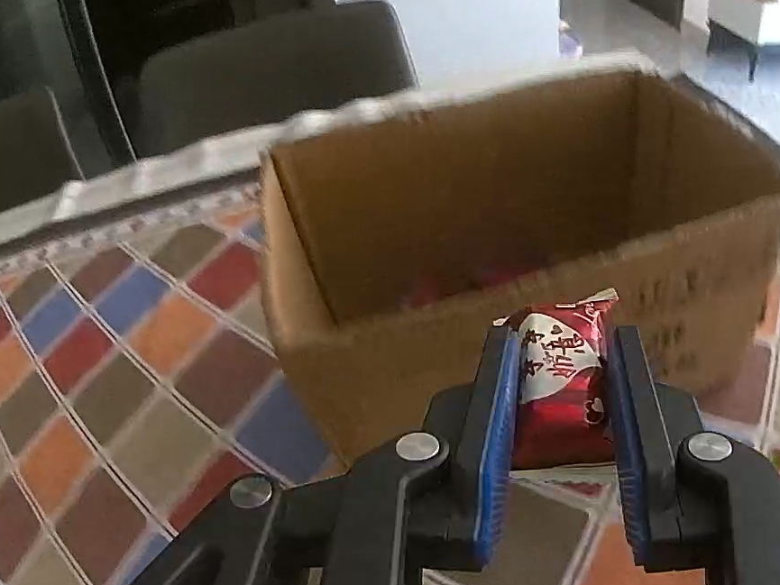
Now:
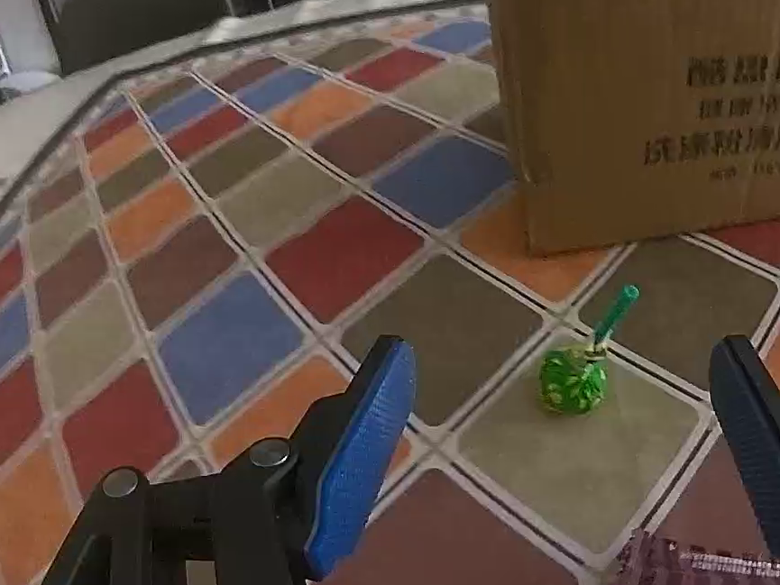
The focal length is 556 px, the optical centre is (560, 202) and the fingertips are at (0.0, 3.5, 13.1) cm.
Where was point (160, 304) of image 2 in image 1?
[97, 562]
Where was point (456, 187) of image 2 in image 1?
[305, 441]
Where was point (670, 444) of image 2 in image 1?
out of view
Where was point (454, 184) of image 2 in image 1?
[303, 437]
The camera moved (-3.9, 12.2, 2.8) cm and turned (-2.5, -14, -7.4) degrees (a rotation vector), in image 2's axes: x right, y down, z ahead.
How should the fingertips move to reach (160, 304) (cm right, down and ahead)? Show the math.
Match in image 1: (97, 562)
Lens distortion: too large to triangulate
Estimated depth ≈ 23.8 cm
Right of the camera ≈ -21.5 cm
Down from the camera ≈ 5.5 cm
Offset = (right, down, depth) − fingertips = (-21.5, 5.5, 23.8) − (0.0, 3.5, 13.1) = (-21.5, 2.0, 10.7) cm
Between the fingers? no
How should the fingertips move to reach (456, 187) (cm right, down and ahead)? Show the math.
Match in image 1: (305, 441)
Lens distortion: too large to triangulate
Estimated depth ≈ 30.1 cm
Right of the camera = (x − centre x) × depth / focal length = (456 − 560) × 30.1 / 556 = -5.6 cm
Down from the camera = (y − centre y) × depth / focal length = (187 − 202) × 30.1 / 556 = -0.8 cm
Offset = (right, down, depth) − fingertips = (-5.6, -0.8, 30.1) − (0.0, 3.5, 13.1) = (-5.6, -4.3, 17.0) cm
Between the fingers? no
